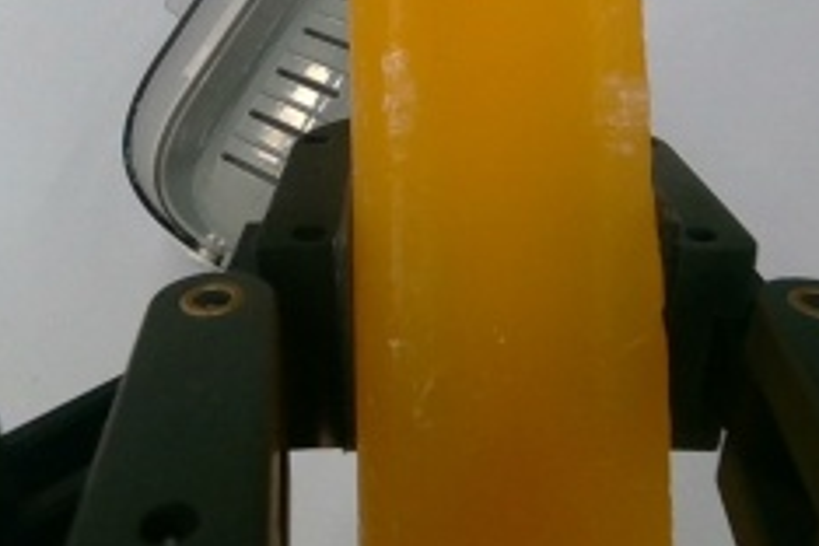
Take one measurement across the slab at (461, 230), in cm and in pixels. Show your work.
Actual size ~ 3.2 cm
Edge pixels: (354, 233), (655, 226)
Size in the image = sqrt((655 - 354)**2 + (233 - 226)**2) = 301 px
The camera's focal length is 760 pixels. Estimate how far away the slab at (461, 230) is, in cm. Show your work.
Depth = focal length * actual size / size in the image = 760 * 3.2 / 301 = 8.1 cm
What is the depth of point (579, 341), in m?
0.079
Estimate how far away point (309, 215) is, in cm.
8.7
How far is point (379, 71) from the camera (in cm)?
8.3
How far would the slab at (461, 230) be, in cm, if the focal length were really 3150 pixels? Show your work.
Depth = focal length * actual size / size in the image = 3150 * 3.2 / 301 = 33.5 cm
